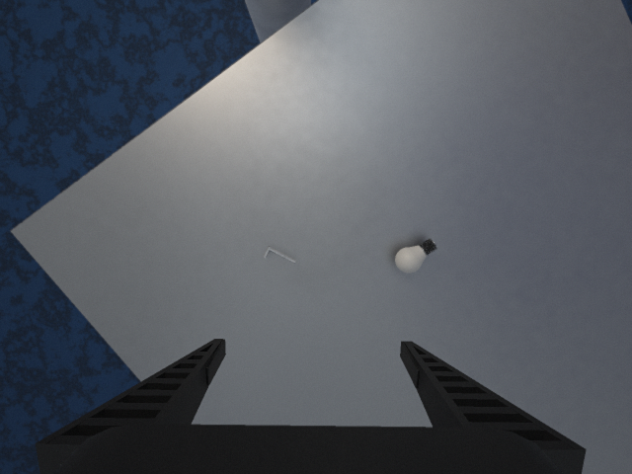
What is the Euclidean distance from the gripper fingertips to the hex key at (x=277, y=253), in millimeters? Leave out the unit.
235
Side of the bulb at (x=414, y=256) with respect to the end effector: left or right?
right
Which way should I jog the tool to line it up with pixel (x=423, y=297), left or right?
right
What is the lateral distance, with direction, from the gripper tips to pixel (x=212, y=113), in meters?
left 0.120
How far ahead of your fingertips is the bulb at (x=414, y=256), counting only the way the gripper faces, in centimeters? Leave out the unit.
20.7
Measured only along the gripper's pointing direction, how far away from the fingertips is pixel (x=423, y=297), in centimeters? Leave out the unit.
23.7
